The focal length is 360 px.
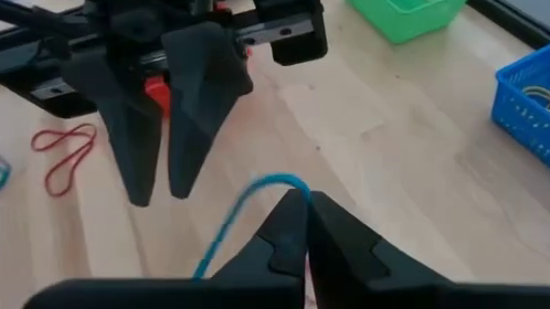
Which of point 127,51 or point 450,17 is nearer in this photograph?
point 127,51

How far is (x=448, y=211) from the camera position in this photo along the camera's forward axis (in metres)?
0.317

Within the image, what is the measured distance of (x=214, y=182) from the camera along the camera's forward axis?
0.350 meters

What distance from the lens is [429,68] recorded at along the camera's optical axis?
41.8cm

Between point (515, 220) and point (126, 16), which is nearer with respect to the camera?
point (126, 16)

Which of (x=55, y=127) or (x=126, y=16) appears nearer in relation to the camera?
(x=126, y=16)

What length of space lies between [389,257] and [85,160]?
1.248 ft

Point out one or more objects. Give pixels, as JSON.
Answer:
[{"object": "blue-green rubber band", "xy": [275, 179]}]

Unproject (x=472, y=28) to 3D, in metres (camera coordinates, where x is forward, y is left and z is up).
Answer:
(0.453, -0.255, 0.164)

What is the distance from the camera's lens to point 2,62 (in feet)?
0.621

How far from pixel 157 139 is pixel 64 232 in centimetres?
19.5

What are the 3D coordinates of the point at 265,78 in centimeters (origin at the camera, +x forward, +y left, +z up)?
(42.7, 1.1, 9.1)

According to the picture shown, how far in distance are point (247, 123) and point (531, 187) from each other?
0.279 m

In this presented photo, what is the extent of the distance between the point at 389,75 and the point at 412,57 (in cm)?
4.4

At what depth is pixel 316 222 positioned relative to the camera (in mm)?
85

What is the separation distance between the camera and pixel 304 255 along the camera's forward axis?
0.222ft

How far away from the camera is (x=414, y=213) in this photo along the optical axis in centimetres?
31.8

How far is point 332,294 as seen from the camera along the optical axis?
0.077m
